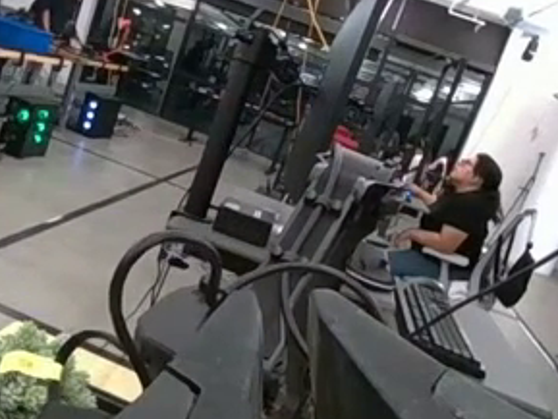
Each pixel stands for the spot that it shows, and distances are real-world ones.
The Euclidean distance from the point at 155,109 to the point at 520,41 measures 3.1 m.
When the point at 541,109 and the point at 435,325 are compared by camera distance, the farther is the point at 541,109.
The Euclidean distance from the point at 149,12 to the point at 263,56 measures 4.6 m.
The point at 435,325 and the point at 541,109 are 4.3 m apart.
Measured from the camera, the farther of the point at 155,109 and the point at 263,56 is the point at 155,109.
The point at 149,12 appears at a camera distance of 5.4 m.
The camera sees the point at 475,4 at a depth of 5.1 m.
